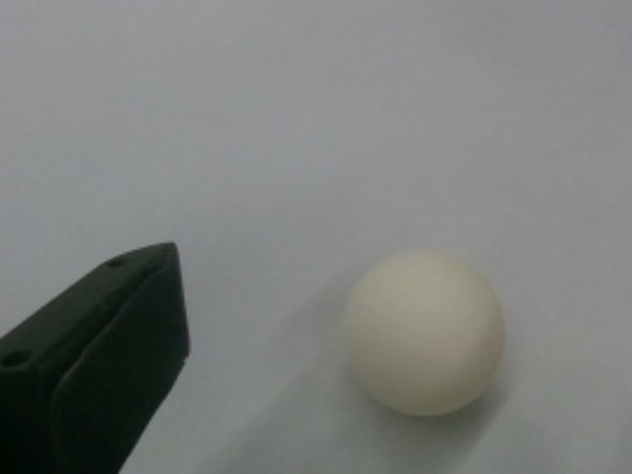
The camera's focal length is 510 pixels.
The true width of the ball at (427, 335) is 4 centimeters.
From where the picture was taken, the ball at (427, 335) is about 11 centimeters away.
